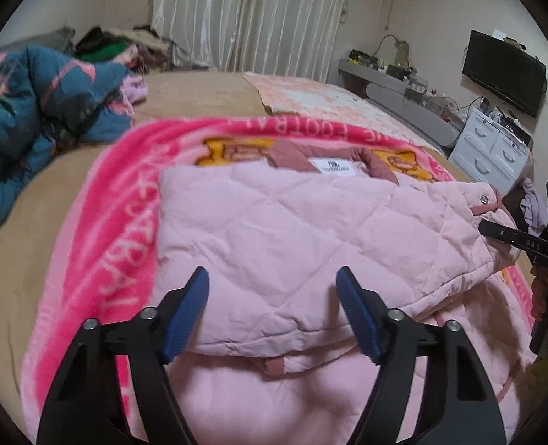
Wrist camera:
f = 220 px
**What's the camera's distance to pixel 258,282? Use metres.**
0.141m

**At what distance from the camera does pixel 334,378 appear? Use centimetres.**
13.2cm

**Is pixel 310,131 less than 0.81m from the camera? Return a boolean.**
true

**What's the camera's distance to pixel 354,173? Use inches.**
14.4in

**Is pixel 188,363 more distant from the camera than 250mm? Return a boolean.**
false

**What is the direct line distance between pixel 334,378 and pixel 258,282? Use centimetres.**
10.0cm

